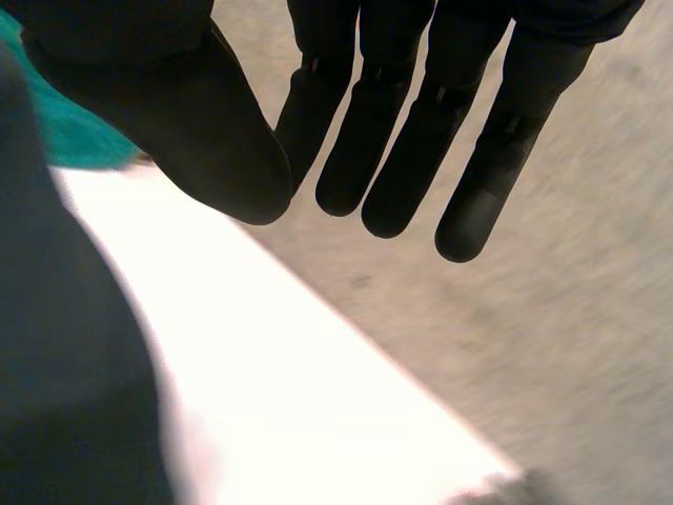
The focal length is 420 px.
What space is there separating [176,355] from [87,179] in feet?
0.94

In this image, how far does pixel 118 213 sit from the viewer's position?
0.50m

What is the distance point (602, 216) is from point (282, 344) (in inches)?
19.84

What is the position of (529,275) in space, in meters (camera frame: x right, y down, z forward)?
(0.308, 0.041, 0.647)

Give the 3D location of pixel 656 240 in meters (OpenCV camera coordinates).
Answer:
(0.475, -0.013, 0.601)

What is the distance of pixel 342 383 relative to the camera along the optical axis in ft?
1.73

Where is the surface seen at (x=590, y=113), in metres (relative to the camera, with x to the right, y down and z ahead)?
(0.377, -0.199, 0.601)

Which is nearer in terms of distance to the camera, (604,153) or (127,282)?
(127,282)

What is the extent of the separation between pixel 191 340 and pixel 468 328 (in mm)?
458

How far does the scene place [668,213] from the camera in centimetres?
59.4

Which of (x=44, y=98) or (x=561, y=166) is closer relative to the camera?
(x=44, y=98)

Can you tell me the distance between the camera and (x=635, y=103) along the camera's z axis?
1.926ft

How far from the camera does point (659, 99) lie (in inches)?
22.82

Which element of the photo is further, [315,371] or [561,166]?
[561,166]

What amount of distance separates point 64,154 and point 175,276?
20.6 cm

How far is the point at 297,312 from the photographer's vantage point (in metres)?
0.61

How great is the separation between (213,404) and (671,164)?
679 millimetres

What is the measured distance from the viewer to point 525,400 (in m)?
0.67

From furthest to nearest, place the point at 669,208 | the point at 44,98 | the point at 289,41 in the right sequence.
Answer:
the point at 289,41, the point at 669,208, the point at 44,98

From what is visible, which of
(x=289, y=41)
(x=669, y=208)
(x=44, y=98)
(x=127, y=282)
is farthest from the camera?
(x=289, y=41)

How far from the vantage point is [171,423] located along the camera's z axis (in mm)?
306

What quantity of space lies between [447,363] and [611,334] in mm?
252

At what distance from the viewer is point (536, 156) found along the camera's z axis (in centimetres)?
62.4
